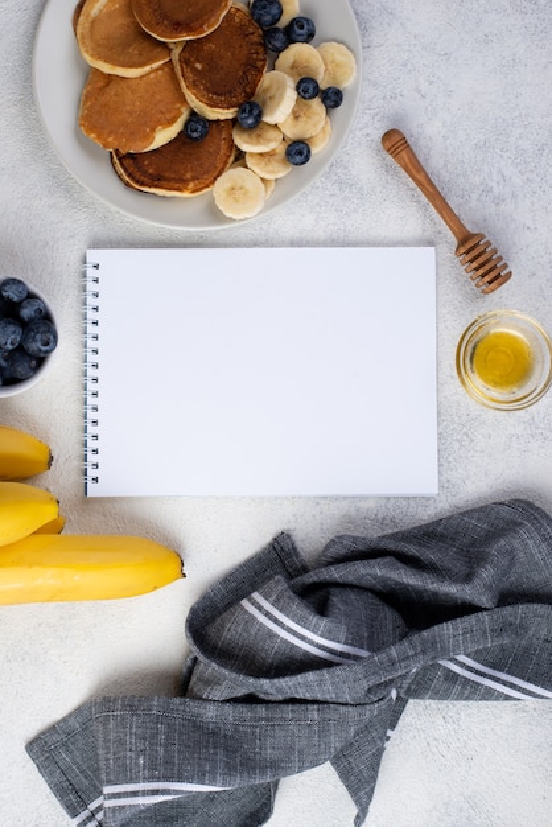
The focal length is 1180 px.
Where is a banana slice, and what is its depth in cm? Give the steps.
Pixel: (276, 95)
Edges: (274, 123), (277, 71)
Size in pixels = sqrt((277 - 274)^2 + (123 - 71)^2) = 52 px
True size ≈ 3.0 cm
Distance = focal length * true size / size in pixels = 1180 * 3.0 / 52 = 68.1 cm
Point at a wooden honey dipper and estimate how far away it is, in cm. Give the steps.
Pixel: (466, 239)
Edges: (387, 132), (499, 286)
Size in pixels = sqrt((499 - 387)^2 + (286 - 132)^2) = 190 px
True size ≈ 11.5 cm
Distance = focal length * true size / size in pixels = 1180 * 11.5 / 190 = 71.4 cm
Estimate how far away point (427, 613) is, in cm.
72.5
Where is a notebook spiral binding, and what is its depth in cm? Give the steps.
Pixel: (91, 375)
Edges: (86, 492), (91, 262)
Size in pixels = sqrt((91 - 86)^2 + (492 - 262)^2) = 230 px
True size ≈ 14.2 cm
Distance = focal length * true size / size in pixels = 1180 * 14.2 / 230 = 72.9 cm
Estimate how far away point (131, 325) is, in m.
0.732
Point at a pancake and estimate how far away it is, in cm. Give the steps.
Pixel: (180, 164)
Edges: (120, 179), (234, 149)
Size in pixels = sqrt((234 - 120)^2 + (179 - 149)^2) = 118 px
True size ≈ 6.9 cm
Distance = focal length * true size / size in pixels = 1180 * 6.9 / 118 = 69.0 cm
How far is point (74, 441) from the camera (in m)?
0.734
